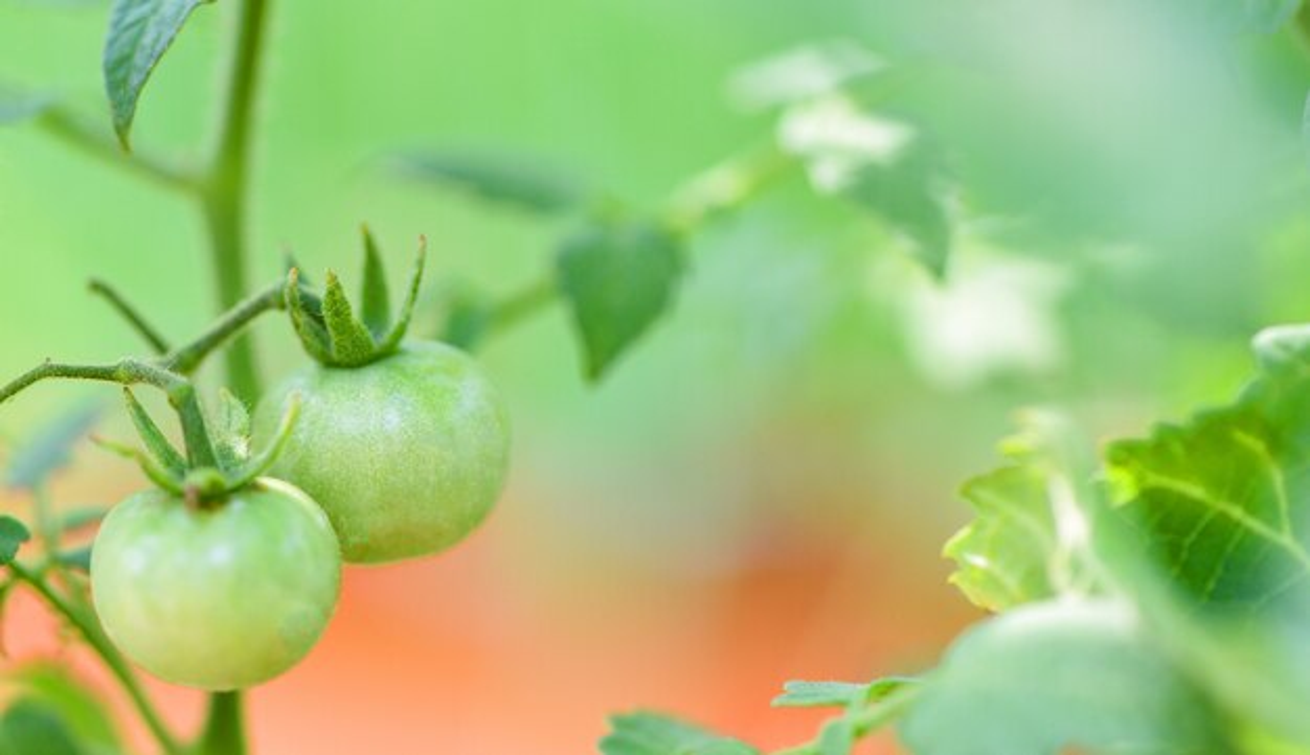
how wide is the smaller green tomato at 216,584, more than 0.06 metres? True or false? False.
Hey, how wide's the green tomato at 396,448? 0.051 metres.
What's your best estimate of how long the tomato calyx at 224,448 is? 0.035 metres.
